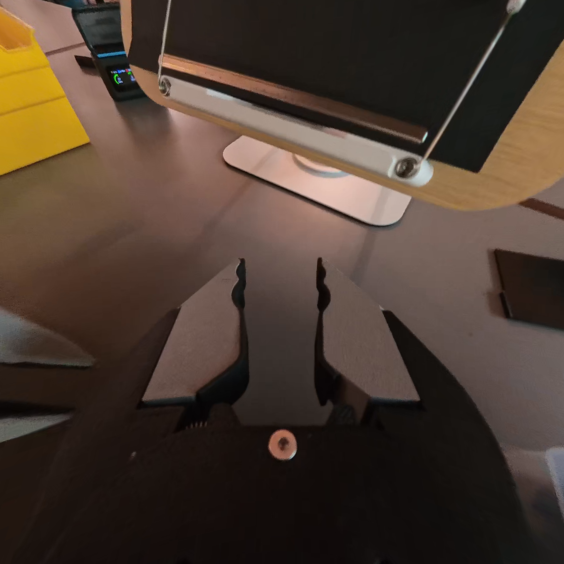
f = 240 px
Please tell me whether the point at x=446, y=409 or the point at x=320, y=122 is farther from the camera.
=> point at x=320, y=122
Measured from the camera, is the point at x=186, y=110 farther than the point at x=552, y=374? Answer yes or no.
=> yes
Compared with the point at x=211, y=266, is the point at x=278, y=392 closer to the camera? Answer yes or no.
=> yes
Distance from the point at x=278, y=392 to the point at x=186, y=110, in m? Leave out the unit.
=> 0.24
